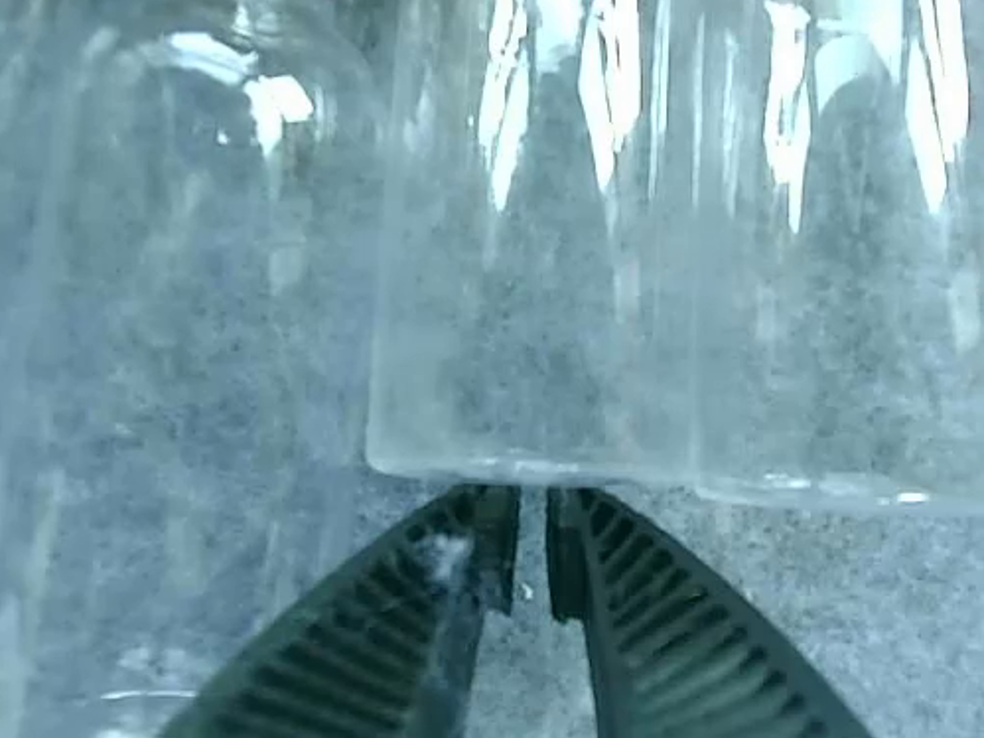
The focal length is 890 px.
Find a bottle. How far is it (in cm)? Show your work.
Position in the image: (168, 496)
Edges: (35, 320), (361, 380)
Size in the image = √((361 − 35)² + (380 − 320)²) = 331 px
Actual size ≈ 4.9 cm
Depth = focal length × actual size / size in the image = 890 × 4.9 / 331 = 13.2 cm
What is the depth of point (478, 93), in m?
0.144
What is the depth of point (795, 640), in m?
0.134
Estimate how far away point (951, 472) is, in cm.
13.8
